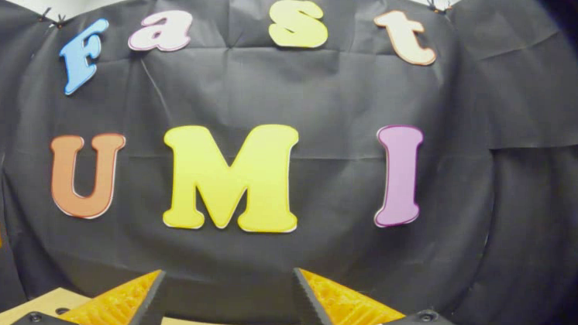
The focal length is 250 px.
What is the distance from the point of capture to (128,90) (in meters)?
0.59

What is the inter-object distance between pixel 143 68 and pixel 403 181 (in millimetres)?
832

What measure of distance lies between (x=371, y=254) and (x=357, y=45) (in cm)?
72.0

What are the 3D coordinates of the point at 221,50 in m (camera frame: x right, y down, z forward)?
(-0.180, -0.382, 0.656)

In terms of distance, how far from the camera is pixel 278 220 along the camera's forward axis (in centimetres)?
60.0

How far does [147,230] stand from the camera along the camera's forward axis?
21.66 inches

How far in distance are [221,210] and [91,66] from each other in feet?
2.25

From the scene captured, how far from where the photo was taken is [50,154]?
1.638ft

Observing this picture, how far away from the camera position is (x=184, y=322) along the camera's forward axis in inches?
21.22

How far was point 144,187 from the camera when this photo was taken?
0.57m

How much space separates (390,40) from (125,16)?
0.96 meters

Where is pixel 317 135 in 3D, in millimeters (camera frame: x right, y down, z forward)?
(75, -78, 643)

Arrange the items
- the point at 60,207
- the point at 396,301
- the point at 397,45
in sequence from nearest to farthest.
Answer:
the point at 60,207 → the point at 396,301 → the point at 397,45

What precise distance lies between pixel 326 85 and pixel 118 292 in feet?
2.29

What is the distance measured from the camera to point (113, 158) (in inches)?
21.91

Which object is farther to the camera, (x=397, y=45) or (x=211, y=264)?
(x=397, y=45)

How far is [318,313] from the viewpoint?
9.2cm

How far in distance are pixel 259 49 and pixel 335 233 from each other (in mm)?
617

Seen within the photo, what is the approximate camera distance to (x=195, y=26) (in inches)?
25.87

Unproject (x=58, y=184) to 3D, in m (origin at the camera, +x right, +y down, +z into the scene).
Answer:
(-0.664, 0.067, 0.495)

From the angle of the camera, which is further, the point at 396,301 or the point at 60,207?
the point at 396,301

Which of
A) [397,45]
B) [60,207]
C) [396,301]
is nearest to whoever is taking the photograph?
[60,207]

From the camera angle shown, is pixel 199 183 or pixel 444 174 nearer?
pixel 199 183
